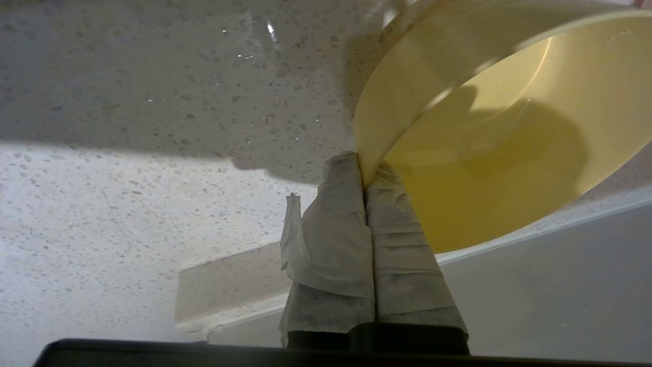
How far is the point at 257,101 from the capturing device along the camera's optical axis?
0.16 meters

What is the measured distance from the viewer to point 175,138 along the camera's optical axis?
0.16 metres

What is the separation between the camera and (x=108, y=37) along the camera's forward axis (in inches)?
4.83

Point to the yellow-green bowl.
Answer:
(509,147)

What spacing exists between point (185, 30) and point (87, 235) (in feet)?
0.48

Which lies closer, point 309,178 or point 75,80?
point 75,80

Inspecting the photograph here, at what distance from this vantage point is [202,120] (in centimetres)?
15.8

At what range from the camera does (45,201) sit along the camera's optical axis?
0.569 ft

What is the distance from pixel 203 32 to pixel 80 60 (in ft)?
0.16

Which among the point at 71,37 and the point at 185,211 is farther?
the point at 185,211

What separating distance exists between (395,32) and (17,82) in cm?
15.3

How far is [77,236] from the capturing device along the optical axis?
7.75 inches

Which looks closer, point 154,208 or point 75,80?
point 75,80

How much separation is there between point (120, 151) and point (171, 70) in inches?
2.11

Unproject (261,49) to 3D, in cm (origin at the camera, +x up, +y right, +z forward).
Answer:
(5.7, -2.8, 13.8)

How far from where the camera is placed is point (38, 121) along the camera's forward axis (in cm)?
14.1

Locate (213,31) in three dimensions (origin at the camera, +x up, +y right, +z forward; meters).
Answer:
(0.061, -0.045, 0.129)

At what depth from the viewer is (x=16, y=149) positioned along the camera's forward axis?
0.15 m
